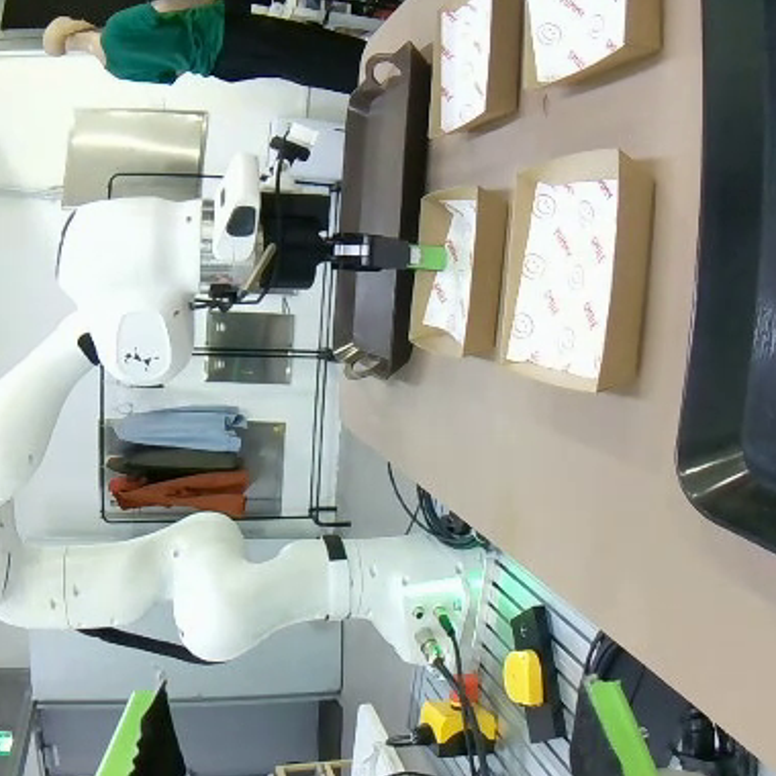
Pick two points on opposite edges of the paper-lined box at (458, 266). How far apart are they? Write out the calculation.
Real size ~ 14.7 cm
Opposite edges: (451, 354), (466, 189)
Size in pixels = sqrt((466 - 451)**2 + (354 - 189)**2) = 166 px
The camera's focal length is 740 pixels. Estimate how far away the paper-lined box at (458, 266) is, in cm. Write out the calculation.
Depth = focal length * real size / size in pixels = 740 * 14.7 / 166 = 65.5 cm
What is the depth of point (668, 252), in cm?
37.4
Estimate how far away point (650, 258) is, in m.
0.392
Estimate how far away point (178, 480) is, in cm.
418.7
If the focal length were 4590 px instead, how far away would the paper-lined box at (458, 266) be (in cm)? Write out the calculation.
Depth = focal length * real size / size in pixels = 4590 * 14.7 / 166 = 406.5 cm
